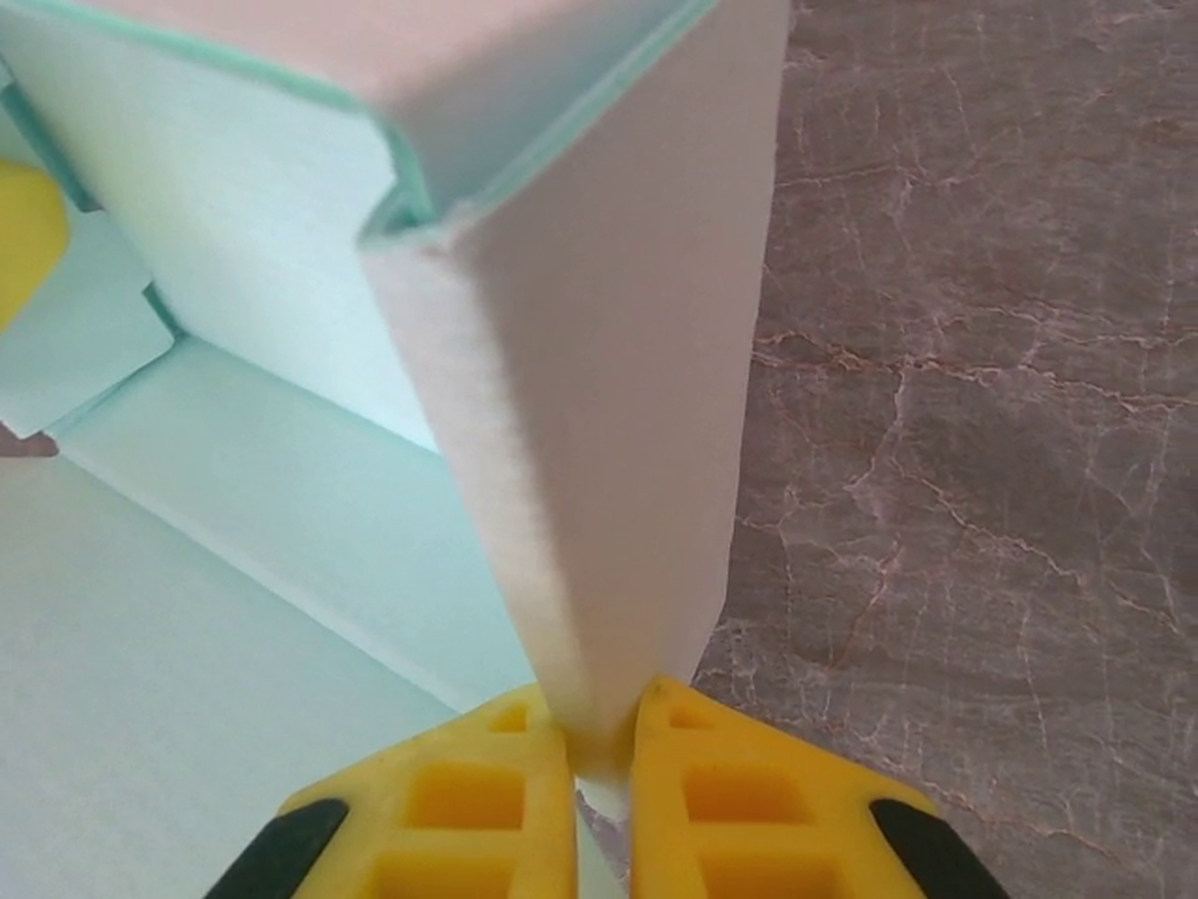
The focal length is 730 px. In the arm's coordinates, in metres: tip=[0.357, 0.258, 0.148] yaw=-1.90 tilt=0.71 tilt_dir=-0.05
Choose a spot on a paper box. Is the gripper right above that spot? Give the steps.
Paper box: at (530, 216)
Where the gripper would land: (709, 656)
Error right in the picture ≈ 0.008 m, after correcting for the viewing angle (in raw pixels, the point is left of the landing spot)
Error up in the picture ≈ 0.039 m
Picture right, in the arm's axes = (cos(yaw), sin(yaw)) = (cos(-1.90), sin(-1.90)) = (-0.323, -0.946)
Picture up, in the arm's axes = (-sin(yaw), cos(yaw)) = (0.946, -0.323)
Move = error right × picture right + error up × picture up = 0.008 × (-0.323, -0.946) + 0.039 × (0.946, -0.323) = (0.034, -0.020) m
New position = tip + move = (0.357, 0.258) + (0.034, -0.020) = (0.391, 0.238) m
Length of the move = √(0.034² + (-0.020)²) = 0.039 m
Lined up (within 0.02 m)? 0.039 ≥ 0.02, so no
